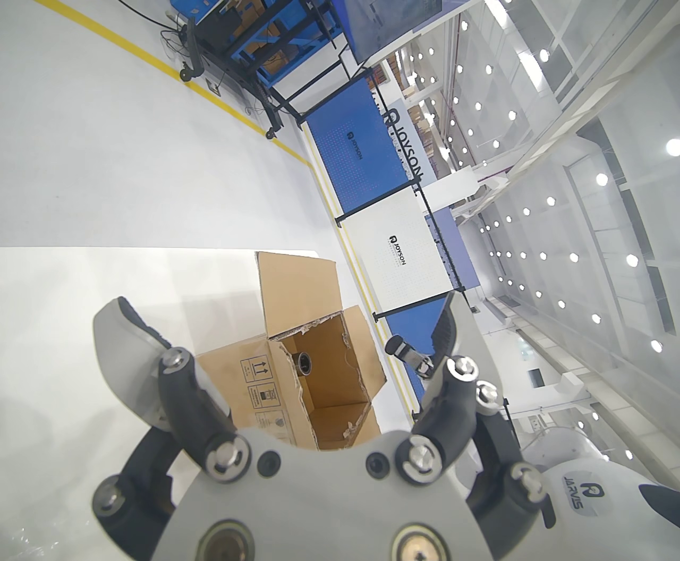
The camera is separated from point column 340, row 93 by 123.4 in.
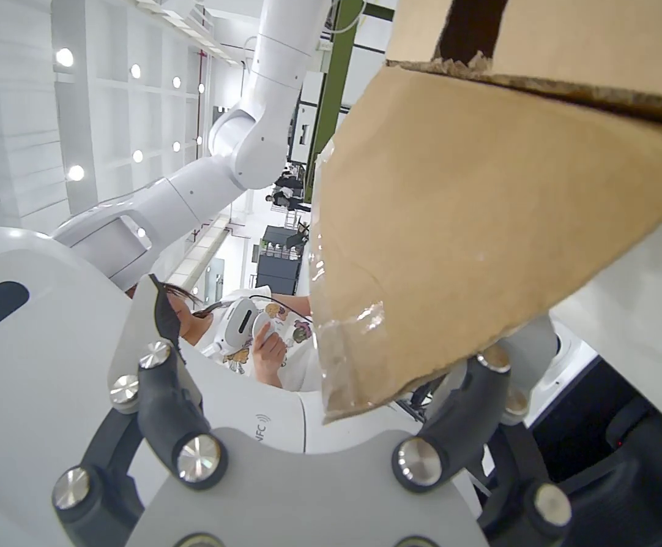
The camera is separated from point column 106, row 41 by 143.5 in.
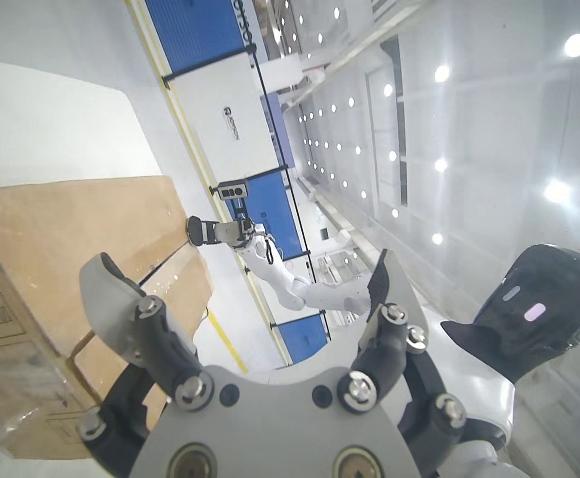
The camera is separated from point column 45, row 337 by 5.0 in.
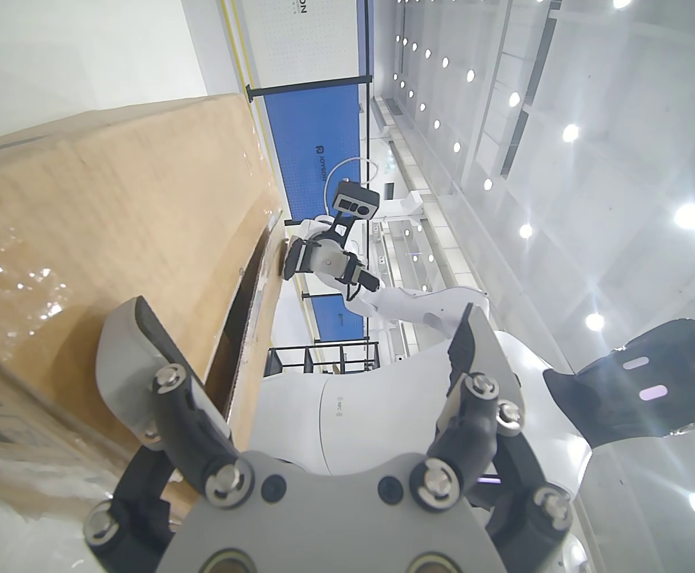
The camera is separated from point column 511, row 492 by 2.8 in.
